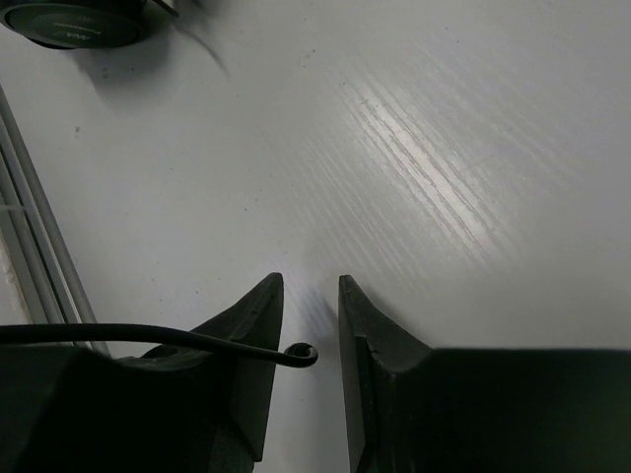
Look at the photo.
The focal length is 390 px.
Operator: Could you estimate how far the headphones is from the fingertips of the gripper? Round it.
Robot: 19 cm.
